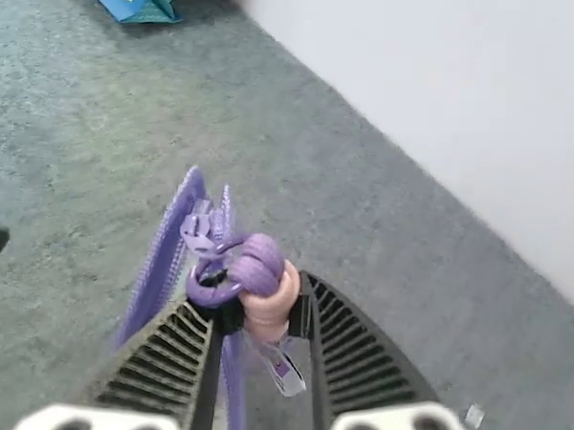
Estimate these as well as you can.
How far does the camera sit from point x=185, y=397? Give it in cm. ~8.6 cm.
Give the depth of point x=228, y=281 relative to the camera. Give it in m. ~0.120 m.
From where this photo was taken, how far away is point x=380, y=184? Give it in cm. ~47.0 cm.
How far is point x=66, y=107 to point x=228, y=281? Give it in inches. ~16.0 in.
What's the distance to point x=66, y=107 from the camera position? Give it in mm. ~444 mm.
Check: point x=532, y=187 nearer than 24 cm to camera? Nope.
